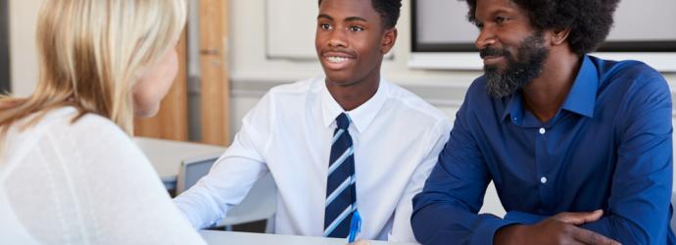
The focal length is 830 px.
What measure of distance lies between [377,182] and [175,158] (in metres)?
1.44

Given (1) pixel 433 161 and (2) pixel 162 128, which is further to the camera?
(2) pixel 162 128

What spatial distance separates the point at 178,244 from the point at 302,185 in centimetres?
100

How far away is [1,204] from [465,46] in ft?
12.5

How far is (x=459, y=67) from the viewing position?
184 inches

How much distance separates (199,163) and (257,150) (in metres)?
0.73

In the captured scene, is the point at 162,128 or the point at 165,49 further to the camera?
the point at 162,128

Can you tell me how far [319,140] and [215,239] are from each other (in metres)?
0.51

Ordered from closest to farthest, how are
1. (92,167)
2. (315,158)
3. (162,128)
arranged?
(92,167) < (315,158) < (162,128)

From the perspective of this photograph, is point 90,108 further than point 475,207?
No

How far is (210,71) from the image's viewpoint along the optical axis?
226 inches

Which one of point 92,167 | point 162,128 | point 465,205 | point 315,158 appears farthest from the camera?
point 162,128

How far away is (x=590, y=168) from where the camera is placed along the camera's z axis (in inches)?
65.7

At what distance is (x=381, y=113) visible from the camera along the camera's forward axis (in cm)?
209

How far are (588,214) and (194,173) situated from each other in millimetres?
1539

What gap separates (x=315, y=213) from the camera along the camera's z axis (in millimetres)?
2082

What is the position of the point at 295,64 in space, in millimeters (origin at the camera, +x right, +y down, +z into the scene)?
(-283, -388, 5520)

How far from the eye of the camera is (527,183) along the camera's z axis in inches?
68.2

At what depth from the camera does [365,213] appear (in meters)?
2.03

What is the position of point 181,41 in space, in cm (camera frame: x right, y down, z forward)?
(-110, -57, 582)

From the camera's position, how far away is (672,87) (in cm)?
405

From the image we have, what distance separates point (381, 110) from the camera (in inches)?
82.2

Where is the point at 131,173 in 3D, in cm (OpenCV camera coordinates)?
(-26, 6, 105)
